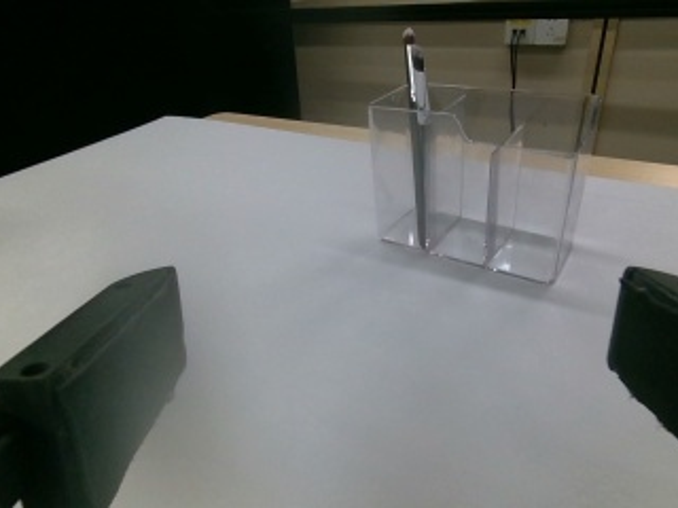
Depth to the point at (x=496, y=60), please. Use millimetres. Approx. 1363 millimetres.
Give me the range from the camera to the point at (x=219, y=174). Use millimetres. Approx. 485 millimetres.
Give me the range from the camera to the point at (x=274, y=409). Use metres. Approx. 0.223 metres.
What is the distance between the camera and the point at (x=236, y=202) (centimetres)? Approx. 42.5 centimetres.
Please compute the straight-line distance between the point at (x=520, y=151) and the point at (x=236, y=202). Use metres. Approx. 0.263 metres.
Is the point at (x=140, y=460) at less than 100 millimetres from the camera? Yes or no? No.
